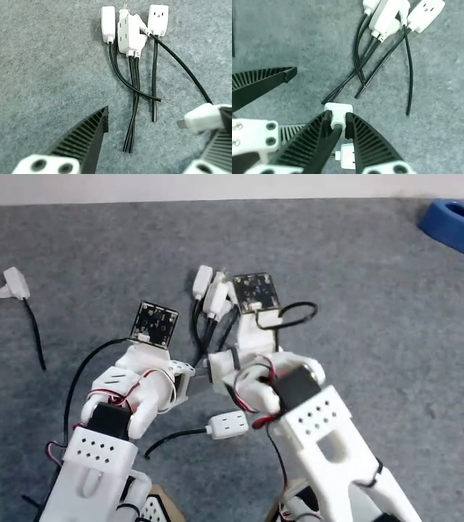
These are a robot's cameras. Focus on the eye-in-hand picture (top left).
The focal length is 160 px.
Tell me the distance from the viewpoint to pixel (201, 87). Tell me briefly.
Roughly 0.214m from the viewpoint.

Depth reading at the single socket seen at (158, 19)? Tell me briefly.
0.246m or so.

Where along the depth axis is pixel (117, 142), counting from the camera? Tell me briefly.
The camera is 0.199m from pixel (117, 142).

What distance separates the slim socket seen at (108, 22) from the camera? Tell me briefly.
0.238m or so.

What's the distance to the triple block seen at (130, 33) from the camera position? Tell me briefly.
It's about 0.222m away.

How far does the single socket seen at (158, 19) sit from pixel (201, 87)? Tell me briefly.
They're about 0.118m apart.

